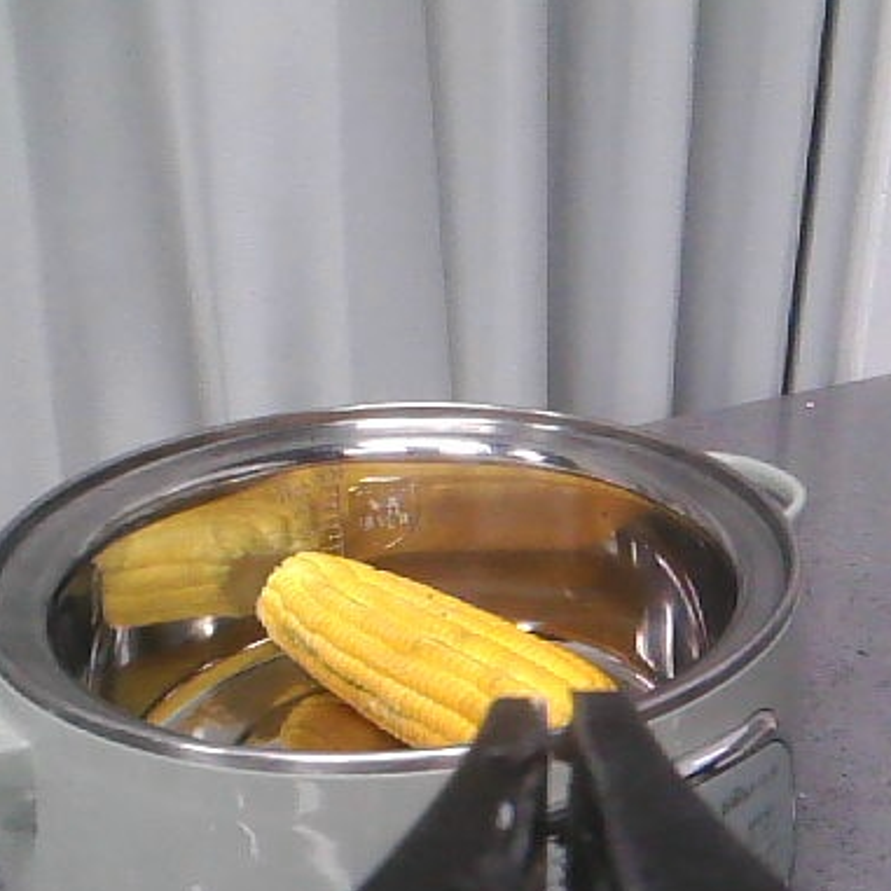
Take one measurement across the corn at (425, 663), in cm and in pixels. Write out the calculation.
Real span ~ 5.1 cm
Edges: (393, 734), (456, 598)
Apparent span = sqrt((456 - 393)**2 + (734 - 598)**2) = 150 px
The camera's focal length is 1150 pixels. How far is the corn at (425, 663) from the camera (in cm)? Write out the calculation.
Depth = focal length * real span / apparent span = 1150 * 5.1 / 150 = 39.1 cm
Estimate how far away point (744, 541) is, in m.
0.370
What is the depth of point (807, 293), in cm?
90.5
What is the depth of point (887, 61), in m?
0.851
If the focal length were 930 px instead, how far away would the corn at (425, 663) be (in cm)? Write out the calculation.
Depth = focal length * real span / apparent span = 930 * 5.1 / 150 = 31.6 cm
